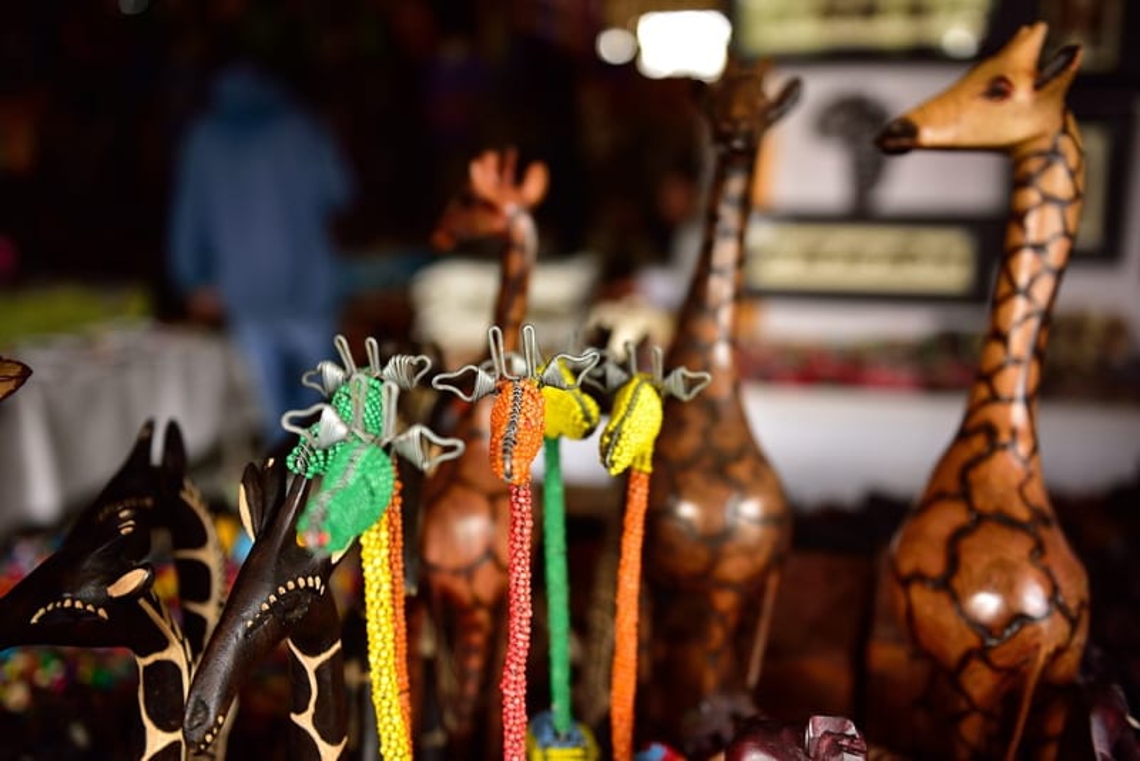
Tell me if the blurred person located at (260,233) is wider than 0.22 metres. yep
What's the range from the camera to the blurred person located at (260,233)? 3.41 metres
